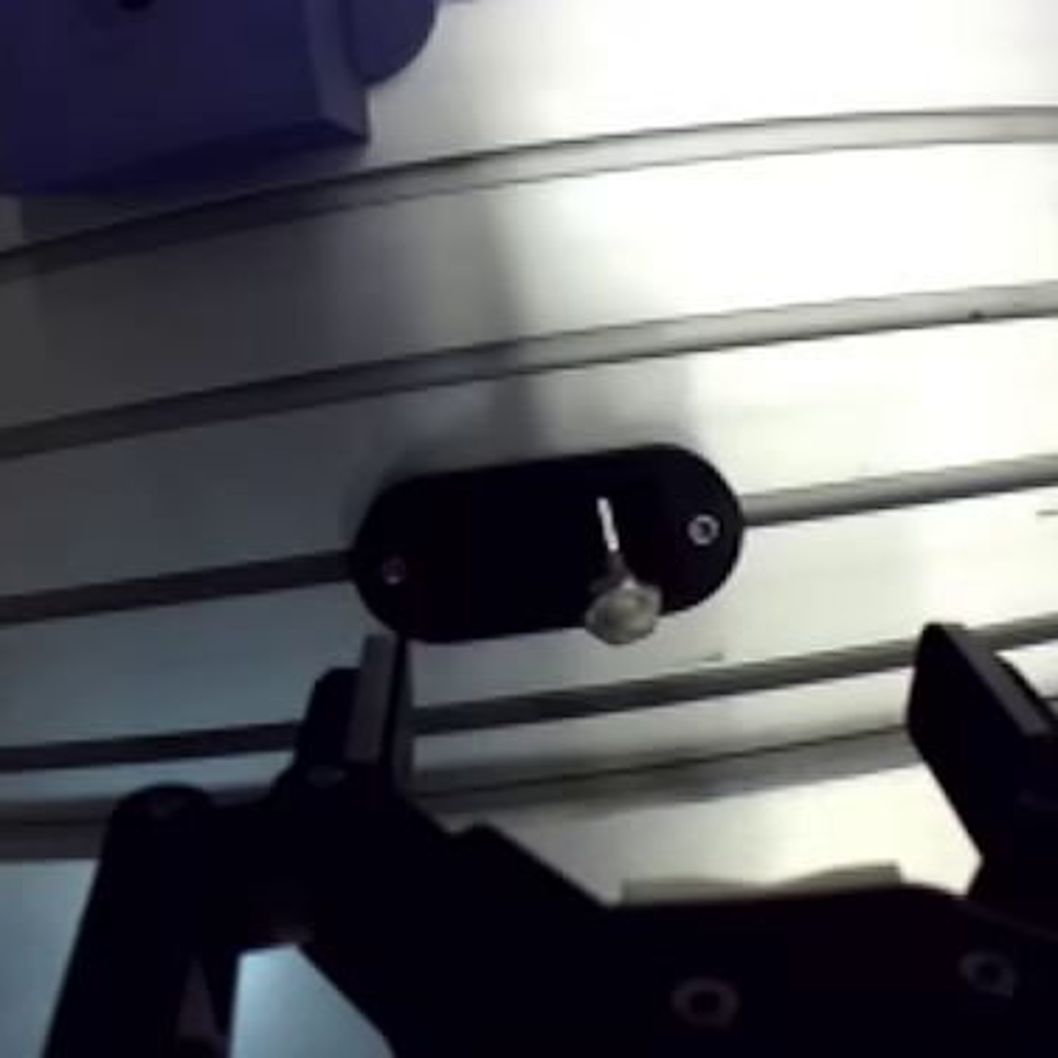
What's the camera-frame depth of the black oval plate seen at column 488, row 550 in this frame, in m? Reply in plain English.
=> The black oval plate seen at column 488, row 550 lies at roughly 0.282 m from the camera.
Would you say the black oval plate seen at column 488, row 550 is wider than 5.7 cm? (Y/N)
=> N.
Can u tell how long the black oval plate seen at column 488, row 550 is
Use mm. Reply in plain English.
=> Measured along its longest side, the black oval plate seen at column 488, row 550 is about 104 mm.
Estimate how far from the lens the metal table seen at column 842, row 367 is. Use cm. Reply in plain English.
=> In camera coordinates, the metal table seen at column 842, row 367 has a depth of 27.7 cm.
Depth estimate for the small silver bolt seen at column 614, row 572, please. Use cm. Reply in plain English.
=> Seen from the camera, the small silver bolt seen at column 614, row 572 lies at a depth of 24.9 cm.
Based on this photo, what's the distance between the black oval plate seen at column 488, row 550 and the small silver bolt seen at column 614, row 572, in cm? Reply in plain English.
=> The distance of the black oval plate seen at column 488, row 550 from the small silver bolt seen at column 614, row 572 is about 4.4 cm.
